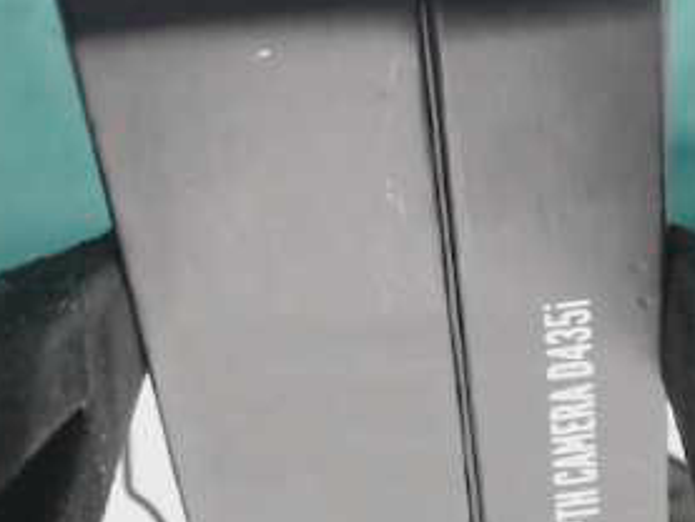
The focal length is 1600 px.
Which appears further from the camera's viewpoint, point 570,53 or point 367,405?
point 367,405

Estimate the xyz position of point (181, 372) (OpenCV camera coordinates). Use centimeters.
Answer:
(-1.7, 1.1, 16.2)

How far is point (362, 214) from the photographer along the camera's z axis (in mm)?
150

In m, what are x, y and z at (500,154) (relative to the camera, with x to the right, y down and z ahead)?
(0.014, -0.010, 0.146)

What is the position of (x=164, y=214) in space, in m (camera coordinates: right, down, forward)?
(-0.017, -0.004, 0.150)

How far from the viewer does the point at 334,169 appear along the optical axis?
147 mm

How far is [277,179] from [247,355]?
0.021 metres

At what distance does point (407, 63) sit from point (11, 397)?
4.5 cm

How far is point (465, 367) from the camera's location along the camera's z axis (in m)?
0.161

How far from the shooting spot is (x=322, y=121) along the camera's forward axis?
14.4 cm

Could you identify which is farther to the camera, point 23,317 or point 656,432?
point 656,432

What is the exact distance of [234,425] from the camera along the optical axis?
166mm

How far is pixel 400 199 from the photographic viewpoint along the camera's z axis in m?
0.149

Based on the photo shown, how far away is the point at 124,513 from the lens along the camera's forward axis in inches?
22.72

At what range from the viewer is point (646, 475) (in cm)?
16.9

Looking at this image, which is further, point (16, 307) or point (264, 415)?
point (264, 415)

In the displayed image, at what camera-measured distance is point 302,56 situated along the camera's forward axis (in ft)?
0.459

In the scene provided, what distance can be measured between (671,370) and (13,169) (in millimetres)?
375

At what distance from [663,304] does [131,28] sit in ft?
0.193

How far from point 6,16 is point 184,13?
1.160ft
